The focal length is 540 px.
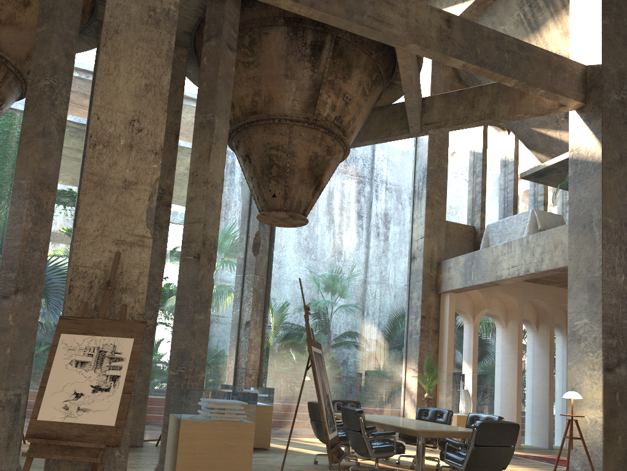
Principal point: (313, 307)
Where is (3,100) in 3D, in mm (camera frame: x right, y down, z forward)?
(-4053, -2713, 7047)

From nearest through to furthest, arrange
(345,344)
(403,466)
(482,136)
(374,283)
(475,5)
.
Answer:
(403,466), (475,5), (482,136), (345,344), (374,283)

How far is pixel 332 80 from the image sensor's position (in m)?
7.73

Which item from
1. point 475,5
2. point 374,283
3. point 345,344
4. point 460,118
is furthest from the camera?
point 374,283

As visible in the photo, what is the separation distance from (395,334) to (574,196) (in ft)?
149

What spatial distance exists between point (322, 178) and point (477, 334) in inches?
241

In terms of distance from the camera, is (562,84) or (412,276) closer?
(562,84)

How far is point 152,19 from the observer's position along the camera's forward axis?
4951 millimetres

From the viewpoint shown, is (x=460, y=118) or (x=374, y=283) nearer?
(x=460, y=118)

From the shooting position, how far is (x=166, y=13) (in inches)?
197

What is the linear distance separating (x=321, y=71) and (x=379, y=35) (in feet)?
3.24

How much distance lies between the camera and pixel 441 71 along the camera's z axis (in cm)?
1278

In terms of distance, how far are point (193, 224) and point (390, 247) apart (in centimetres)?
5111

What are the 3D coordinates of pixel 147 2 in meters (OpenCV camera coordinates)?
(-1.53, -2.80, 4.95)

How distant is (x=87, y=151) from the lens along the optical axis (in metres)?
4.62

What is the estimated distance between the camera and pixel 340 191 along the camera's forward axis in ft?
178

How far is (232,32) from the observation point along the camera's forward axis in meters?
6.89

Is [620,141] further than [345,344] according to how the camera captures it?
No

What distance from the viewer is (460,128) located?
9363mm

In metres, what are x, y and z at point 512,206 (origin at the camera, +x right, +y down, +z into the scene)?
(4.84, -2.48, 13.12)

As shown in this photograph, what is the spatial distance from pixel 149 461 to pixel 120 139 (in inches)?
163

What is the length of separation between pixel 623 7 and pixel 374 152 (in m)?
49.0

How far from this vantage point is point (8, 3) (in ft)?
21.2
